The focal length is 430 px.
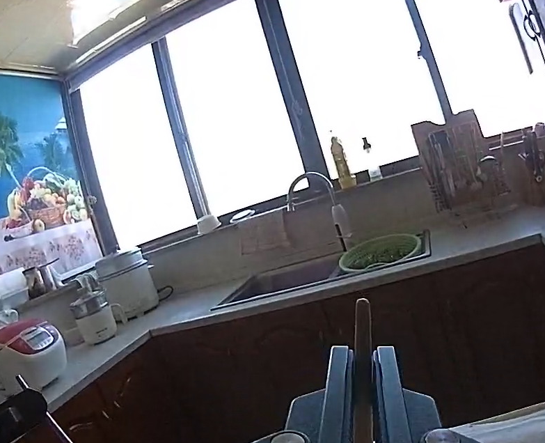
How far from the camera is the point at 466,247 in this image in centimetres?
120.1

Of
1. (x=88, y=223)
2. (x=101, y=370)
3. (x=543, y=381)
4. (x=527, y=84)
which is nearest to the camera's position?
(x=543, y=381)

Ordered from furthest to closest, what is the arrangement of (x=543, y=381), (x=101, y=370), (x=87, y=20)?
(x=87, y=20) > (x=101, y=370) > (x=543, y=381)

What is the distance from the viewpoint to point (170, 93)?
88.22 inches

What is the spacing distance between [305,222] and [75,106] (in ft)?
5.46

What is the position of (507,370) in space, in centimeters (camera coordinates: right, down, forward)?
(73.7, 48.0, 116.3)

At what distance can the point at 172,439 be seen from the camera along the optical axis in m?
1.48

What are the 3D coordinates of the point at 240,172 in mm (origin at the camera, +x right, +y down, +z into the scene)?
(-167, -249, 2188)

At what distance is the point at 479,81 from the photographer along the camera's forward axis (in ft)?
5.65

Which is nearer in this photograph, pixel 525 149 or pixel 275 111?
pixel 525 149

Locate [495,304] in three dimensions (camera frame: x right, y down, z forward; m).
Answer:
(0.664, 0.250, 1.149)

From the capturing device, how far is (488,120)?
67.83 inches

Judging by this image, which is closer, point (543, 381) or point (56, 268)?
point (543, 381)

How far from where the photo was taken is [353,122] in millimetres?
1945

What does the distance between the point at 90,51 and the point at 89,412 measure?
206.4cm

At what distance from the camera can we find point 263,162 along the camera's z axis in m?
2.14

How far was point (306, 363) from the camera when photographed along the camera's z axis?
138.8 centimetres

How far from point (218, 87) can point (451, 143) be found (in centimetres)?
125.2

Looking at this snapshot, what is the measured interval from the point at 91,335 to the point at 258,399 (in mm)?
725

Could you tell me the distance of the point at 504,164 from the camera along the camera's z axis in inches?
56.51

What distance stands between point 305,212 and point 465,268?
0.83 metres

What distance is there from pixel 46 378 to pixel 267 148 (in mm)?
1449

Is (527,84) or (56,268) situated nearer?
(527,84)
